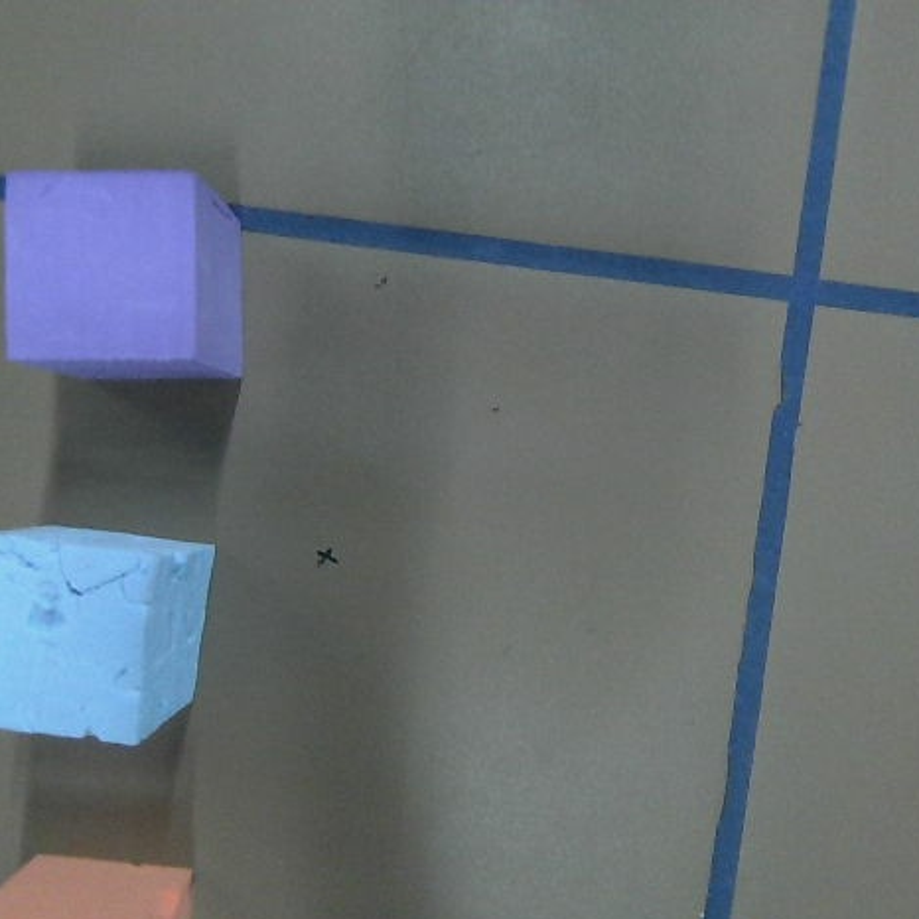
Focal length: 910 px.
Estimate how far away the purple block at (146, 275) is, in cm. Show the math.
Actual size: about 7.6 cm
Edge pixels: (6, 275), (239, 275)
Size in the image = 239 - 6 = 233 px
Distance from the camera = focal length * actual size / size in the image = 910 * 7.6 / 233 = 29.7 cm
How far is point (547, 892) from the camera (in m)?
0.346
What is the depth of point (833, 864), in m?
0.346
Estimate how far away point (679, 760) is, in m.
0.345
